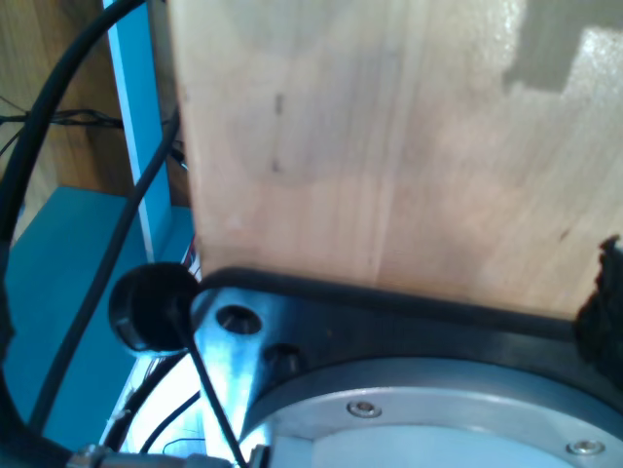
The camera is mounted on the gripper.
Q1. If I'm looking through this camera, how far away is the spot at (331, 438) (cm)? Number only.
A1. 15.1

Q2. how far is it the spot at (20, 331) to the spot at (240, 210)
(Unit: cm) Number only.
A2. 112.6

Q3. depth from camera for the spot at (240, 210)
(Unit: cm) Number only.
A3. 13.4

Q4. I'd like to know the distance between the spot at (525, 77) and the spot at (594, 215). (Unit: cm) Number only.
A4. 3.5

